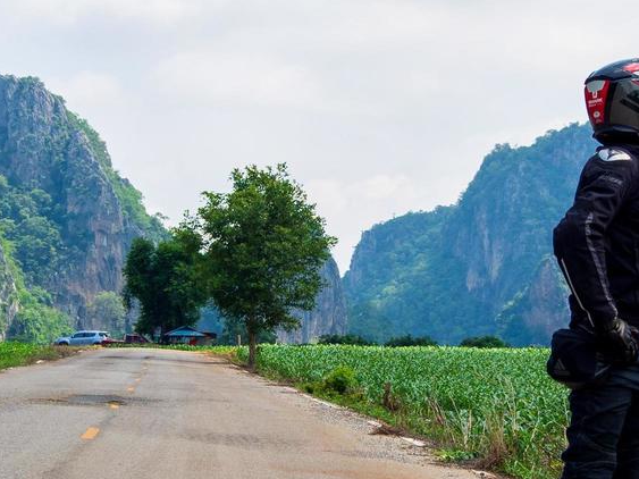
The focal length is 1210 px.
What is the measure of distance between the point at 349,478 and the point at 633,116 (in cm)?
633

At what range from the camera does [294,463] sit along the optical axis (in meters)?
11.7

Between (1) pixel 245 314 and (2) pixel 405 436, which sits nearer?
(2) pixel 405 436

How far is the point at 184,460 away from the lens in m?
11.1

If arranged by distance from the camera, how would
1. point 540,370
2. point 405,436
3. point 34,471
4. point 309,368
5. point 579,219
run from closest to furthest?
point 579,219 < point 34,471 < point 405,436 < point 540,370 < point 309,368

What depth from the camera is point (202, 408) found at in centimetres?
1964

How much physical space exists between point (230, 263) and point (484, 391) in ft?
97.4

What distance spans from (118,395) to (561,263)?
18.0m

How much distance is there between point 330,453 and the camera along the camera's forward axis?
1321 centimetres

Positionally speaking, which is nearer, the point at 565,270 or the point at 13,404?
the point at 565,270

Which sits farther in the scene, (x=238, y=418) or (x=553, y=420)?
(x=238, y=418)

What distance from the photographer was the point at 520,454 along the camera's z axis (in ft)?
40.7

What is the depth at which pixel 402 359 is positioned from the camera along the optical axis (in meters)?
38.0

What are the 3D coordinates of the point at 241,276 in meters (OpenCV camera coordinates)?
(-3.06, 1.45, 47.64)

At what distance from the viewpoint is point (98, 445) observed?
1195cm

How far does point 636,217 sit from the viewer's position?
4853 mm

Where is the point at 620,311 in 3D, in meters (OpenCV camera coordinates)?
(1.22, 0.29, 4.87)

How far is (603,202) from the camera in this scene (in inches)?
186

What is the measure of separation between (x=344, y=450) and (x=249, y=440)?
3.61 feet

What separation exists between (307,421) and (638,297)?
45.3 feet

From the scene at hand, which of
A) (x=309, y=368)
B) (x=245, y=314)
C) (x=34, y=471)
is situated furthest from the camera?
(x=245, y=314)

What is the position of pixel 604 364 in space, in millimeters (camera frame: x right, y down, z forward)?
(1122, 494, 4732)

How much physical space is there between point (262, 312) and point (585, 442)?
43475mm
